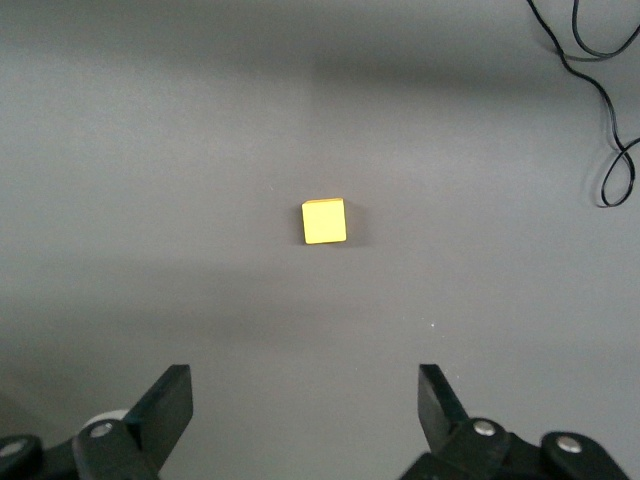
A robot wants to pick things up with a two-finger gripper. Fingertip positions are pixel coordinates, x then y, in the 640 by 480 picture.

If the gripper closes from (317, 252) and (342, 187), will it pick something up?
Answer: Yes

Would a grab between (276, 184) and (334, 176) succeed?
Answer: No

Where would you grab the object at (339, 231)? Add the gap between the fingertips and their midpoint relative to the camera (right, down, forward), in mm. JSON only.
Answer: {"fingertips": [[297, 221], [352, 216]], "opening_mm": 71, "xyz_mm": [3, -28, 499]}

